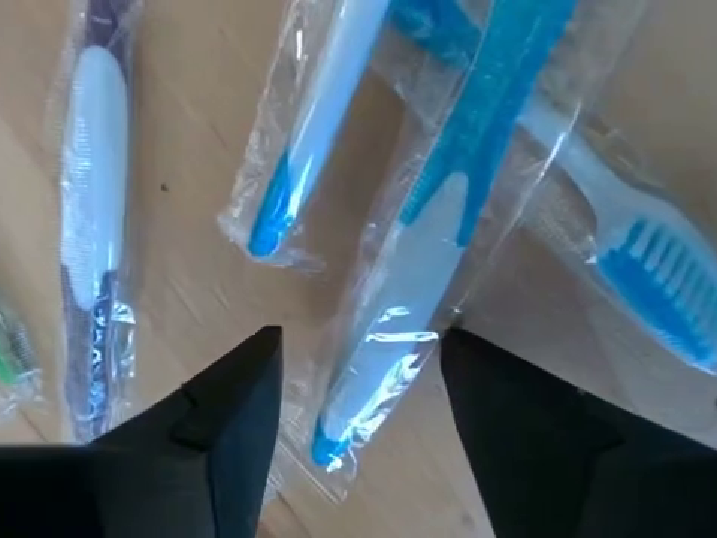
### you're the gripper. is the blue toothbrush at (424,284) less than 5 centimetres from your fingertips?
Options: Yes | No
Yes

